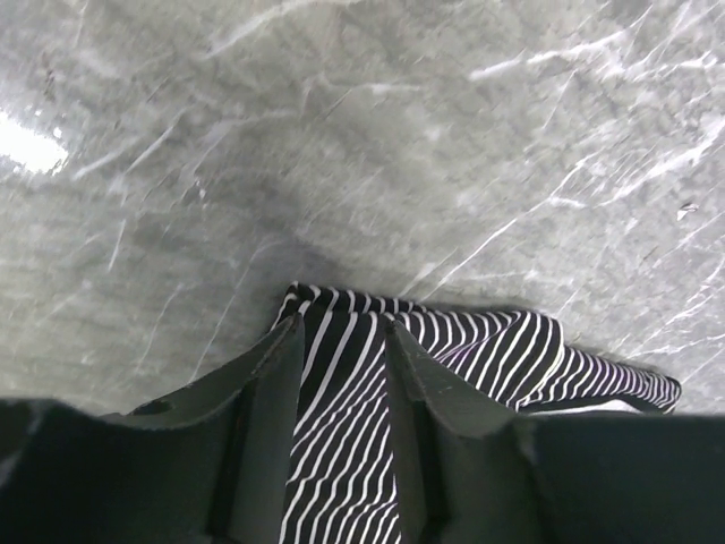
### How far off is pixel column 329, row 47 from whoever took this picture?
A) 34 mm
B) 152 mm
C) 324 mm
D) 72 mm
B) 152 mm

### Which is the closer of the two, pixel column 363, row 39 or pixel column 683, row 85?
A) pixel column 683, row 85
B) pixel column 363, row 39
B) pixel column 363, row 39

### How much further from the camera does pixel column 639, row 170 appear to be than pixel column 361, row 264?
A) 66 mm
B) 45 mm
B) 45 mm

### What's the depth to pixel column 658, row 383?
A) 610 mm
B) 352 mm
B) 352 mm

